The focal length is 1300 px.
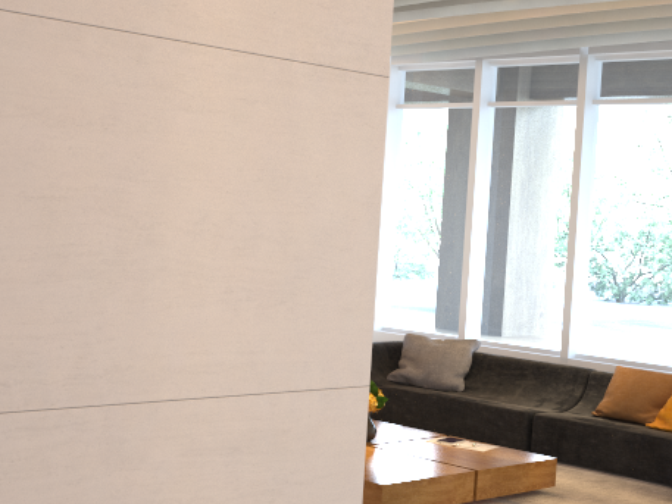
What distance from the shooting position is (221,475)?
237 cm

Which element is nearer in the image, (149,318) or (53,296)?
(53,296)

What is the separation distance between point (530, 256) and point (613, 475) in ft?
21.5

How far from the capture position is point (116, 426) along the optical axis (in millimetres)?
2179

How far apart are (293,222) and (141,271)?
38cm

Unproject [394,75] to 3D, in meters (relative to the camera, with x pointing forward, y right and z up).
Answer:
(16.28, 0.72, 2.19)

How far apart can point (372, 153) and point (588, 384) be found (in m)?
7.30

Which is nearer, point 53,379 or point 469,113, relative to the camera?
point 53,379

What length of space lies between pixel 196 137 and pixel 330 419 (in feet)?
2.15

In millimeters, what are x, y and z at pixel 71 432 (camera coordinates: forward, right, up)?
(2110, -433, -297)

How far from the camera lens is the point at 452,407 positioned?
31.2ft

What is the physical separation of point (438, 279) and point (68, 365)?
1393 centimetres

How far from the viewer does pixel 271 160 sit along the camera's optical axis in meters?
2.41

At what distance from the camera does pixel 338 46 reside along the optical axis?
8.29ft

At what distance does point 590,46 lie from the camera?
13757 millimetres

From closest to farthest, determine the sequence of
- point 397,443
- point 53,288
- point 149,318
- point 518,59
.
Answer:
point 53,288
point 149,318
point 397,443
point 518,59

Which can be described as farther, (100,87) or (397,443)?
(397,443)

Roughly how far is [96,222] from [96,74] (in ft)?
0.80

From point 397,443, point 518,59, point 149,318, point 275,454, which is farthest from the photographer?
point 518,59

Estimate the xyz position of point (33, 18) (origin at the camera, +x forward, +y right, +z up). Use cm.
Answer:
(200, -47, 37)

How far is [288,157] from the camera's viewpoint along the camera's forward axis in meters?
2.45

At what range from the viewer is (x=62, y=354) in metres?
2.09

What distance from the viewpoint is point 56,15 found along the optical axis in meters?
2.03
